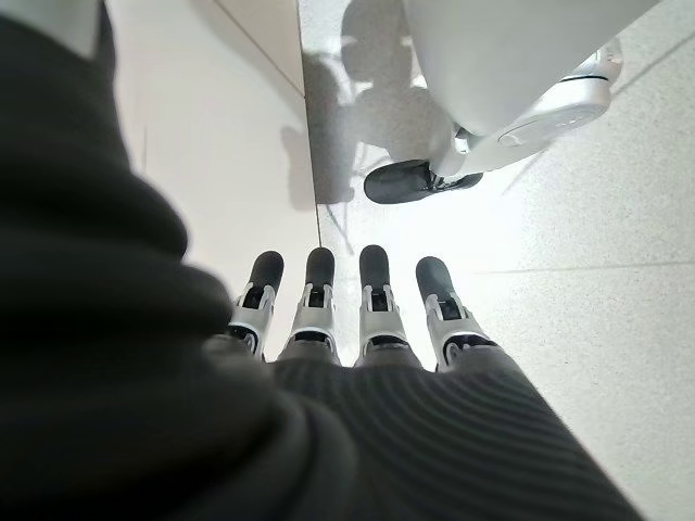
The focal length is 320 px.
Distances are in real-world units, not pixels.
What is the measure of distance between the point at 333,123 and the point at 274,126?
0.680ft

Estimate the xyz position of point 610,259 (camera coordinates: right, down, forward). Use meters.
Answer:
(0.426, -0.005, 0.469)

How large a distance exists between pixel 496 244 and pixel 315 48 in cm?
42.2

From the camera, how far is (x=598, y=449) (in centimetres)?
51.0

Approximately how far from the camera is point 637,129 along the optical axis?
0.44 meters

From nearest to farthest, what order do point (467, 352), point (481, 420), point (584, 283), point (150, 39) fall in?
point (481, 420) < point (467, 352) < point (150, 39) < point (584, 283)

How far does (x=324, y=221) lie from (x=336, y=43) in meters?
0.28

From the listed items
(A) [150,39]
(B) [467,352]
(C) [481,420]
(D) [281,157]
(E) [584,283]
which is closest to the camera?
(C) [481,420]

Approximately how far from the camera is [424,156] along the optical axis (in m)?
0.51

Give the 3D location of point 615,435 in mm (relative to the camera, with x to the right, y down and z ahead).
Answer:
(469, 273, 501)

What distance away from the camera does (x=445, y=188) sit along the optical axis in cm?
48.9

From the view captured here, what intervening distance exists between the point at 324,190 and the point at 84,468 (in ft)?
1.73

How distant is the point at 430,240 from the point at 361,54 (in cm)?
31.3

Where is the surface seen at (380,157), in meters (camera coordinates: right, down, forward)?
(0.099, -0.171, 0.521)

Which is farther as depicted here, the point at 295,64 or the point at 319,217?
the point at 319,217

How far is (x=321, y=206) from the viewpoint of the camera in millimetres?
550

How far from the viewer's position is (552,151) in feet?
1.54

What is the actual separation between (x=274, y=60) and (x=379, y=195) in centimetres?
24.3

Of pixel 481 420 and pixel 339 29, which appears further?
pixel 339 29

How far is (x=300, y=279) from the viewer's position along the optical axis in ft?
1.33

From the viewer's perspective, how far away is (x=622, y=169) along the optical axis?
1.475 ft

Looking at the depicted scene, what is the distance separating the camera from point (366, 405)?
6.1 cm
